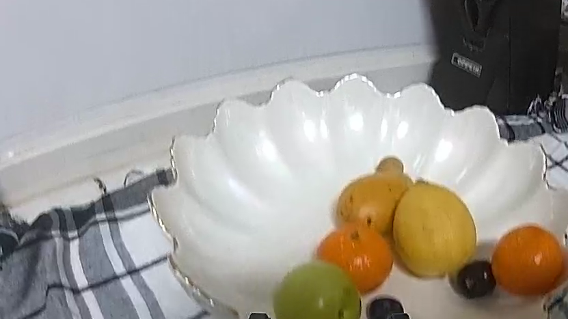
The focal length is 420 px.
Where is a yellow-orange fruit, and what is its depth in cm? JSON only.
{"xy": [371, 196], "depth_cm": 29.0}
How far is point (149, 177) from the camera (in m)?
0.344
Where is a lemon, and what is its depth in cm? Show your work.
Position in the image: (433, 228)
Opposite edges: (431, 278), (438, 185)
Size in the image = sqrt((438 - 431)^2 + (278 - 185)^2) = 93 px
Physical size: about 6.0 cm
Depth = focal length * physical size / size in the image = 420 * 6.0 / 93 = 27.1 cm
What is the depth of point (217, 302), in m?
0.195
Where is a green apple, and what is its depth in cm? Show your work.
Position in the image: (318, 300)
Opposite edges: (273, 299), (359, 294)
Size in the image = sqrt((359 - 273)^2 + (299 - 294)^2) = 86 px
Physical size: about 4.7 cm
Depth = focal length * physical size / size in the image = 420 * 4.7 / 86 = 23.0 cm
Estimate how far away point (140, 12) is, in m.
0.309
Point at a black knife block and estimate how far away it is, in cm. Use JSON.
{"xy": [504, 22], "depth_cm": 37.0}
